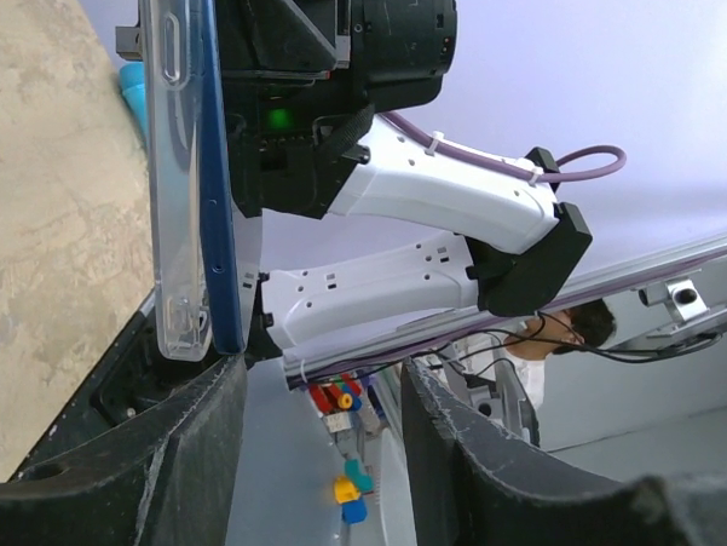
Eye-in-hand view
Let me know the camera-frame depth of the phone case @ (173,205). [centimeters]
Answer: 11.8
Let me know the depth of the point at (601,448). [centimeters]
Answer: 314.3
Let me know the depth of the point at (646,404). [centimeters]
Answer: 307.6
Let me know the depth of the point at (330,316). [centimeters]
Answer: 46.8
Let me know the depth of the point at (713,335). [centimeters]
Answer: 66.4
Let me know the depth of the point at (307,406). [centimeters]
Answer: 91.9
